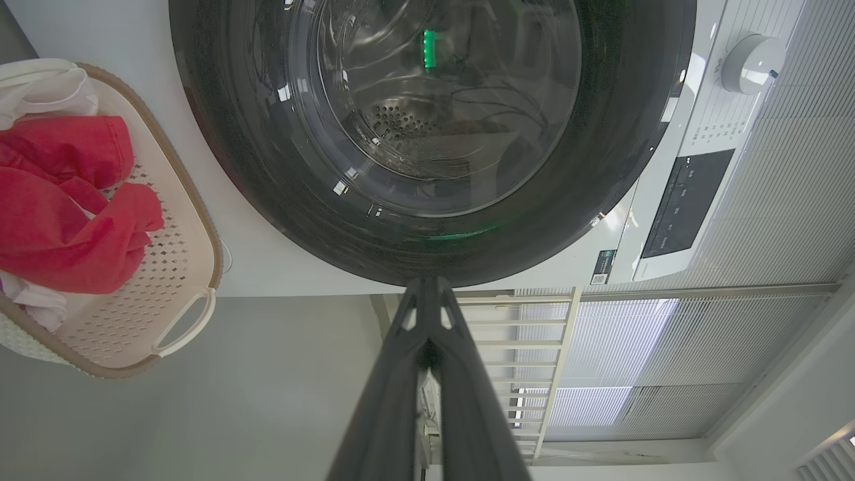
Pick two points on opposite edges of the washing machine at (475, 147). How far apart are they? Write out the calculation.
Physical size ≈ 62.8 cm
Edges: (210, 147), (741, 147)
Size in pixels = 741 − 210 = 531 px
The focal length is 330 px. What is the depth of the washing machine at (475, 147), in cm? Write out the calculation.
Distance = focal length × physical size / size in pixels = 330 × 62.8 / 531 = 39.0 cm
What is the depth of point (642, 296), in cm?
161.1
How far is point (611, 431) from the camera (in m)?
2.254
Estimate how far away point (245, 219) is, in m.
0.474
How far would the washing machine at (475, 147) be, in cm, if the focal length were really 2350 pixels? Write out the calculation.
Distance = focal length × physical size / size in pixels = 2350 × 62.8 / 531 = 277.9 cm
